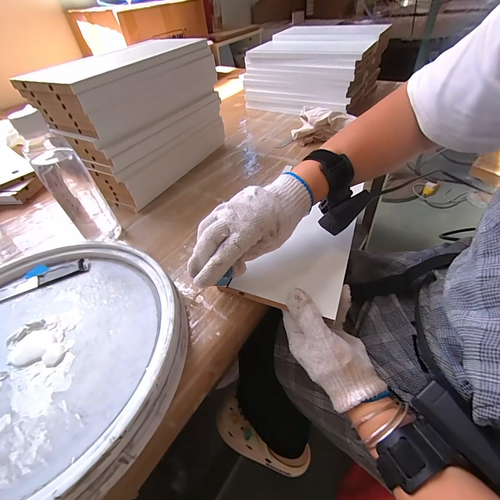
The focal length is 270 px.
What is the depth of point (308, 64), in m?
0.708
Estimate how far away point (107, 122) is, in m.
0.451
